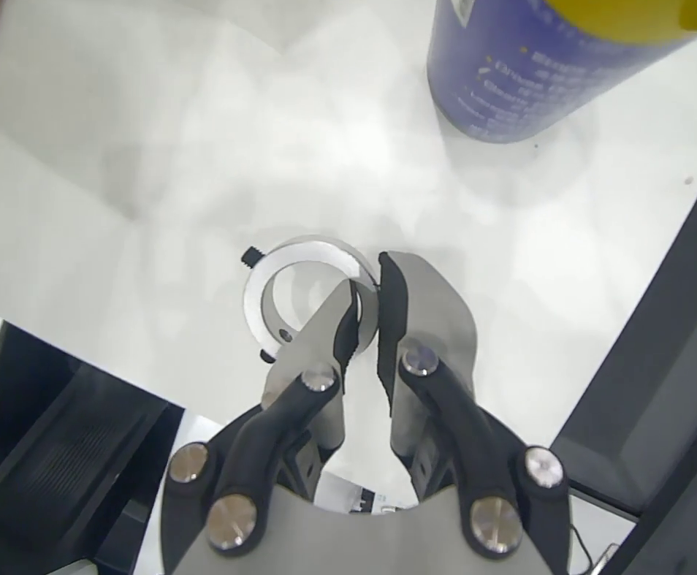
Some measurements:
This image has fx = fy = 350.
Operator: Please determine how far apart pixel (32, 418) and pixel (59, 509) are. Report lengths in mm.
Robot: 180 millimetres
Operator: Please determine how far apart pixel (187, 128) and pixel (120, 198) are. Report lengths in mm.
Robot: 51 millimetres
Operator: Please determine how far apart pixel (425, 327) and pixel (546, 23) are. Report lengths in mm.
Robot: 75 millimetres
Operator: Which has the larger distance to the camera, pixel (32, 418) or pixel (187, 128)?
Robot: Pixel (32, 418)
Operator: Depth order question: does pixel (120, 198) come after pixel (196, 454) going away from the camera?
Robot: Yep
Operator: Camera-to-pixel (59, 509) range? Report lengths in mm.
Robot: 496 millimetres
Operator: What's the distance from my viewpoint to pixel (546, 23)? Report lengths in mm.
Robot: 59 millimetres
